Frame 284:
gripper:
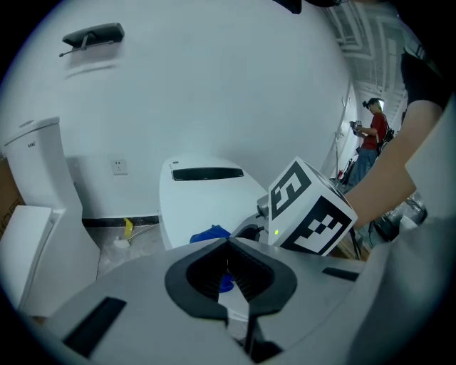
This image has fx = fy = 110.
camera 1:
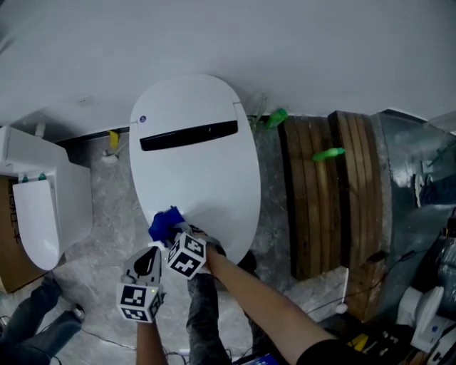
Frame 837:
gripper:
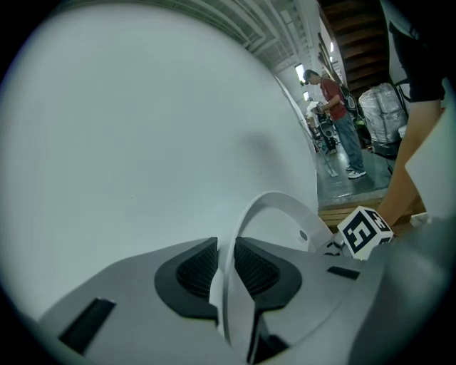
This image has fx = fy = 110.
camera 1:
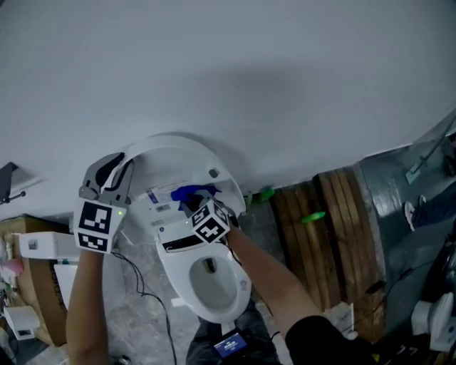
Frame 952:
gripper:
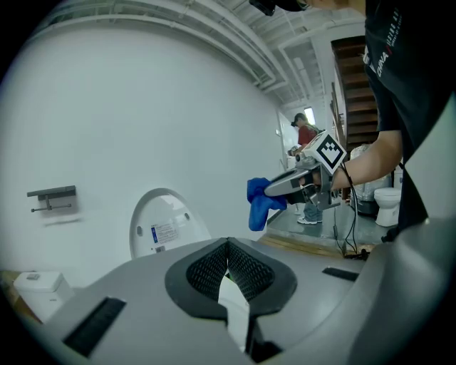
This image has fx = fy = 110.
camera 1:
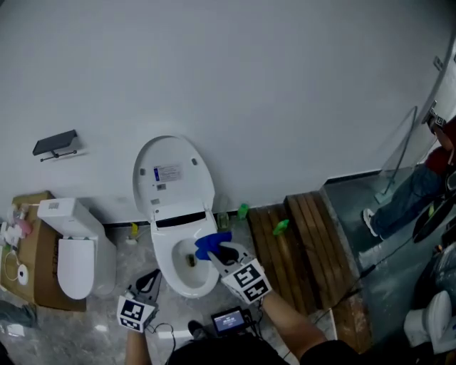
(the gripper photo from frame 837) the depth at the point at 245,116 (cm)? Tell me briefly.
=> The depth is 31.6 cm.
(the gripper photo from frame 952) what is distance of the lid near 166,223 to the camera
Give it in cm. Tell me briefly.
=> The depth is 51.2 cm.
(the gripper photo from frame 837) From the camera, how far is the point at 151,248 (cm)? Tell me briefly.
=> Roughly 10.5 cm.
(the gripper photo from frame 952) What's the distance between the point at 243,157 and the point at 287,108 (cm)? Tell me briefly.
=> It's about 245.4 cm.
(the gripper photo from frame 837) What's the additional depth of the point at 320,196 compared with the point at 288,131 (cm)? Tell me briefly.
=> 44.2 cm farther.
